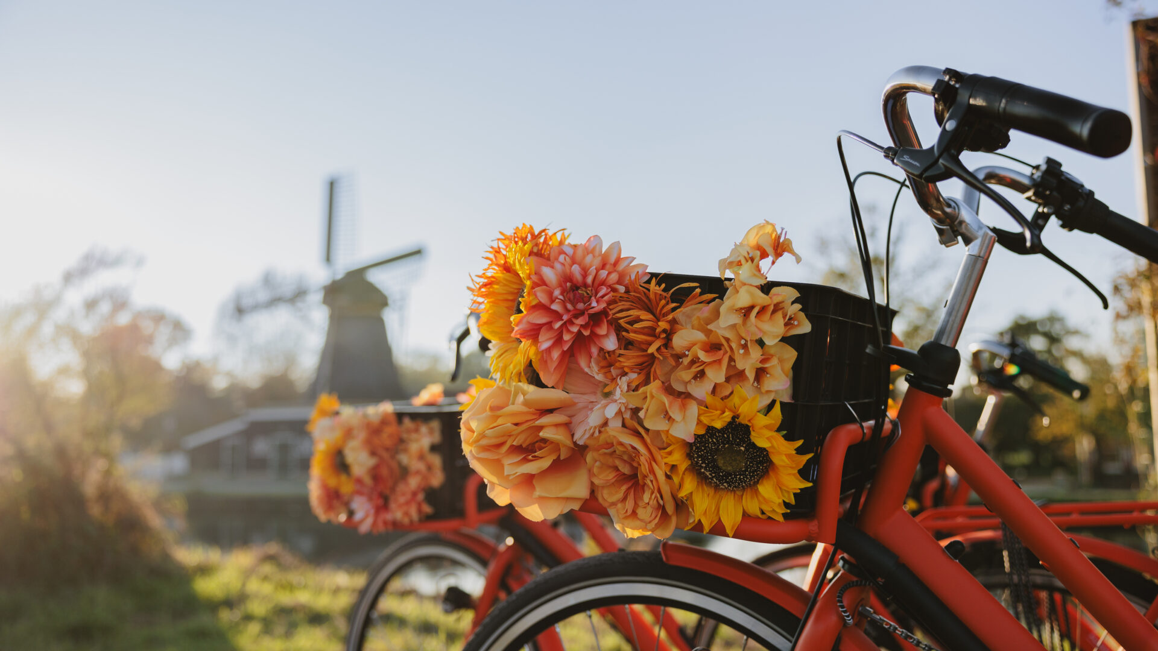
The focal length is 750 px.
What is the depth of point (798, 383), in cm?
63.2
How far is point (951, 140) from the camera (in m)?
0.595
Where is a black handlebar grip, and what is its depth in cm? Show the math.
Pixel: (1049, 115)
Edges: (961, 87), (1129, 140)
Size in pixels = sqrt((1129 - 961)**2 + (140 - 87)**2) = 176 px
Actual size ~ 12.5 cm
Distance from the camera = focal length * actual size / size in pixels = 750 * 12.5 / 176 = 53.3 cm
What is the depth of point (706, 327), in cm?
60.6
